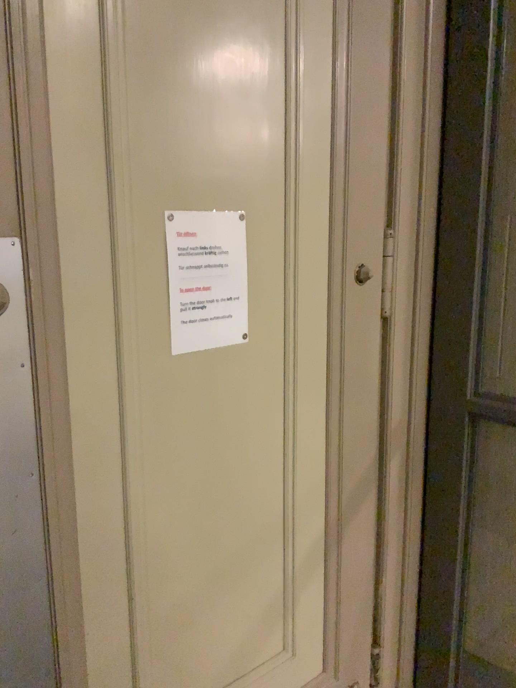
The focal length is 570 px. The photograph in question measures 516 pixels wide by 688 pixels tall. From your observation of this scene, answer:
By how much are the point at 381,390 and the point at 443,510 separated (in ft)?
1.50

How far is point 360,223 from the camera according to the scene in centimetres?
151

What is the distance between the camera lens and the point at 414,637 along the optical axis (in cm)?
188

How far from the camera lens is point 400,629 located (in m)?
1.89

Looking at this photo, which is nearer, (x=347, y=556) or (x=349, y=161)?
(x=349, y=161)

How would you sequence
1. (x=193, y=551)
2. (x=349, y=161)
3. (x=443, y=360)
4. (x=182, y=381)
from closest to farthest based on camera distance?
1. (x=182, y=381)
2. (x=193, y=551)
3. (x=349, y=161)
4. (x=443, y=360)

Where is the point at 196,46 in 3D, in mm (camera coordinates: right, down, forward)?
(-121, -580, 1138)

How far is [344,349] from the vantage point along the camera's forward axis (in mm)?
1515

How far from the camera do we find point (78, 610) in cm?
111

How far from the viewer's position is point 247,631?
4.75 feet

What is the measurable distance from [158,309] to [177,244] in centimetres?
14

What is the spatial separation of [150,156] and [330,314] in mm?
592

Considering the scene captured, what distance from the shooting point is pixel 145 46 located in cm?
107

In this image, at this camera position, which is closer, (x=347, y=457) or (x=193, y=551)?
(x=193, y=551)

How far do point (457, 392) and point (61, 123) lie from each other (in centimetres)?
128

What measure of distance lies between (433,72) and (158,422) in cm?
123

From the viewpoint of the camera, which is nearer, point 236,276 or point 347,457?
point 236,276

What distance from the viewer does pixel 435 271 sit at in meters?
1.70

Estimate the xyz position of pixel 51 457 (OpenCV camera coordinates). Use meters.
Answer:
(-0.37, 0.22, 1.03)

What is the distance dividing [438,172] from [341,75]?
0.45 m

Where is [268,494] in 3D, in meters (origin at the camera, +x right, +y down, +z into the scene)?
(0.03, 0.40, 1.43)

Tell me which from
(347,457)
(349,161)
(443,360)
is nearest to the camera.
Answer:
(349,161)

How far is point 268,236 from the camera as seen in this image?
1.32 m
